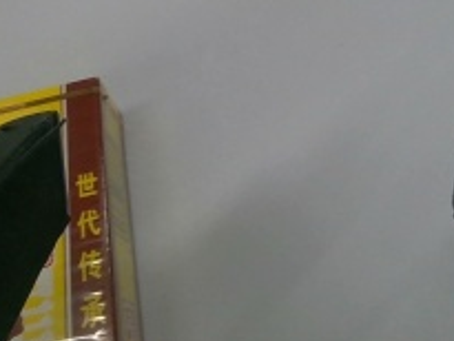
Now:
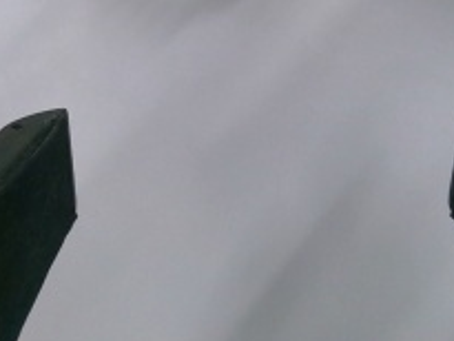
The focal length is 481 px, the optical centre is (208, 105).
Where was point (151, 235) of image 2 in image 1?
[213, 10]
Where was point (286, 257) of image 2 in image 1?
[354, 43]
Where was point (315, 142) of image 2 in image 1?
out of view
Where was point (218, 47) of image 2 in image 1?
out of view
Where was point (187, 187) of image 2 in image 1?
out of view
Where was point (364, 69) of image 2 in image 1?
out of view
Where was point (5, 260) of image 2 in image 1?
on the gripper
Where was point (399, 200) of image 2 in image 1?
out of view
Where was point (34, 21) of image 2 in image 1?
out of view
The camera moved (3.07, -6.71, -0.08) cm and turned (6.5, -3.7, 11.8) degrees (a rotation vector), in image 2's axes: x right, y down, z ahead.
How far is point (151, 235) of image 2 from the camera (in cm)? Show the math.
In image 1: (213, 10)
Lens distortion: small
Without the rotation = (213, 10) rotated by (-6.5, 3.7, -11.8) degrees = (230, 63)
Shift in y = 63 - 235 = -172 px
Pixels from centre = 63 - 105 = -42 px
Depth = (focal length * move down - pixels from centre * move ahead) / shift = (481 * (-6.71) - (-42) * (-0.08)) / (-172) = (-3227.51 - 3.36) / (-172) = -3230.87 / (-172) = 18.8 cm
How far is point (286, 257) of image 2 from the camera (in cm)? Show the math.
In image 1: (354, 43)
Lens distortion: small
Without the rotation = (354, 43) rotated by (-6.5, 3.7, -11.8) degrees = (376, 65)
Shift in y = 65 - 257 = -192 px
Pixels from centre = 65 - 105 = -40 px
Depth = (focal length * move down - pixels from centre * move ahead) / shift = (481 * (-6.71) - (-40) * (-0.08)) / (-192) = (-3227.51 - 3.2) / (-192) = -3230.71 / (-192) = 16.8 cm
